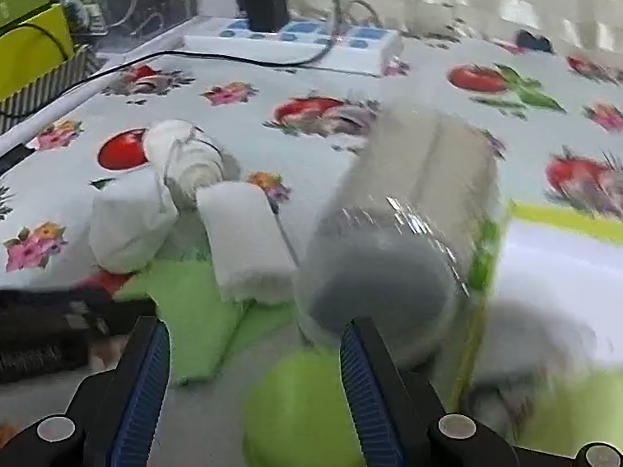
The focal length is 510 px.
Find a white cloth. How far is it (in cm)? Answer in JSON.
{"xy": [132, 221], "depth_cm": 30.7}
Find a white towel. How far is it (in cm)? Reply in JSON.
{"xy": [251, 259], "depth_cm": 27.0}
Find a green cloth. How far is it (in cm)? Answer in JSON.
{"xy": [201, 321], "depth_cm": 27.0}
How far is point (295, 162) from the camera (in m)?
0.39
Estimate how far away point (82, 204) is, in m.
0.39
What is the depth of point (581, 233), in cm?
25.3
